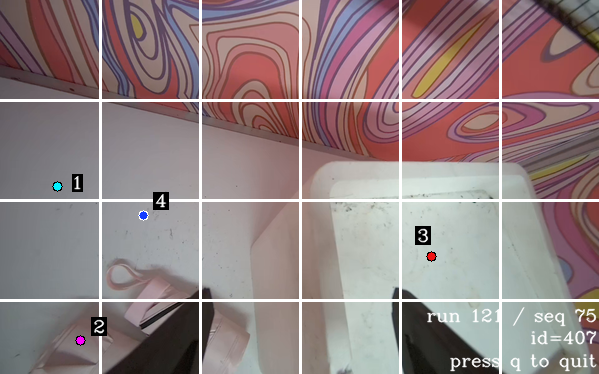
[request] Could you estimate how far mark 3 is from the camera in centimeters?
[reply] About 19.0 centimeters
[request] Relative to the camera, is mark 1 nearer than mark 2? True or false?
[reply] False
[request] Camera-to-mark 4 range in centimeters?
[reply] About 33.1 centimeters
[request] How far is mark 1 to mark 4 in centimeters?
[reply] About 12.0 centimeters
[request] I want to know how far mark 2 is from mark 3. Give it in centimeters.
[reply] About 38.4 centimeters
